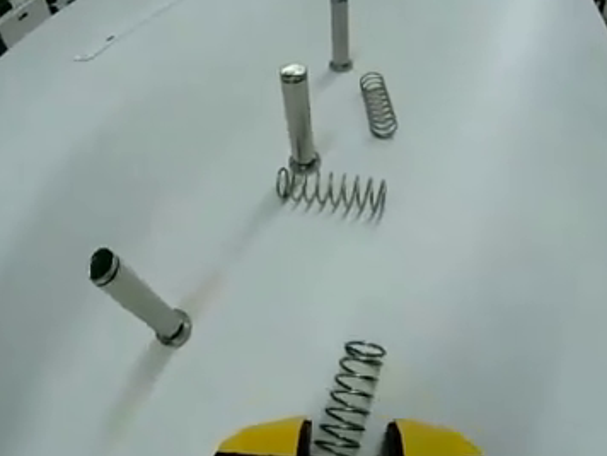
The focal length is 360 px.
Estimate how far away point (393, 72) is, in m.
0.237
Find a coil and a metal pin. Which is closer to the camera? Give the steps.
Coil: pixel (333, 193), depth ≈ 17.7 cm
Metal pin: pixel (109, 274), depth ≈ 9.0 cm
Comparison: 9.0 < 17.7
Closer: metal pin
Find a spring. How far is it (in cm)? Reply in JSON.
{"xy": [340, 436], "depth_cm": 12.1}
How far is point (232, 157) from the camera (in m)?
0.192
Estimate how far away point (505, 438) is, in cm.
11.9
